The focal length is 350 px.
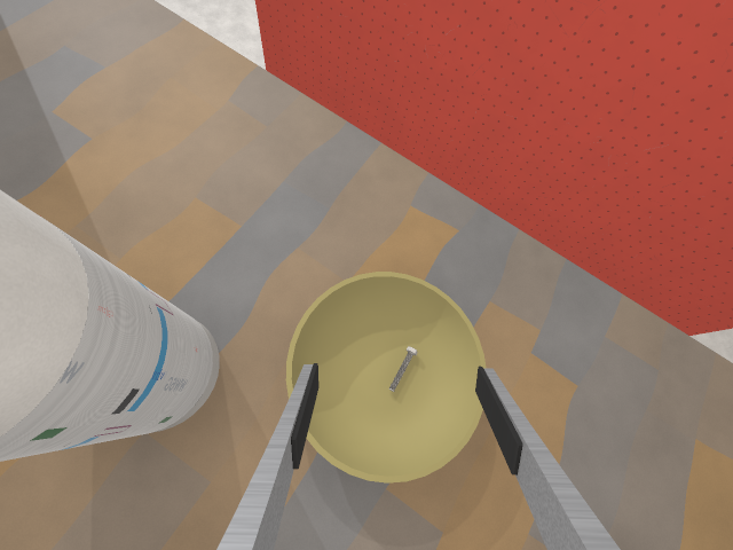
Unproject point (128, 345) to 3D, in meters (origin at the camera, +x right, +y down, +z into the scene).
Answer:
(-0.075, 0.022, 0.111)

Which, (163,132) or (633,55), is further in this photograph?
(633,55)

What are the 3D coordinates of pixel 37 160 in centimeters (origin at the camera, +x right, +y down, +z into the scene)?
(-22.6, -7.8, 24.1)

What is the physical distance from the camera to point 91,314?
9.2cm

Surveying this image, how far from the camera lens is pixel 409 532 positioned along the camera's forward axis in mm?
196

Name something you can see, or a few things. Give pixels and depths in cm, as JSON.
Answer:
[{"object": "bottle", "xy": [87, 345], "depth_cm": 9.2}, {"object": "bolt", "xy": [403, 367], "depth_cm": 21.8}, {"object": "bowl", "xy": [365, 368], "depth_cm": 21.9}]

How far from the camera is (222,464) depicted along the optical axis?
0.20 metres

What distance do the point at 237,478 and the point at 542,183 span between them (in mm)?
588

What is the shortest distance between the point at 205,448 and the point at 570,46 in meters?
0.53

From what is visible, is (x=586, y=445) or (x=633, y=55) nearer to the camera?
(x=586, y=445)

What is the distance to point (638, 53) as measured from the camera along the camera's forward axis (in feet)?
1.24

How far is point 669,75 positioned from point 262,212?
45.3 cm

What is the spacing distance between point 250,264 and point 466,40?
437 millimetres

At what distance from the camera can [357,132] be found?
28.5 cm

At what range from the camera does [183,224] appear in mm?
240

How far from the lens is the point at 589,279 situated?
0.27m

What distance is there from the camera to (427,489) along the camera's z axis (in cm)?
20.5

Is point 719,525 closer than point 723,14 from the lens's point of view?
Yes
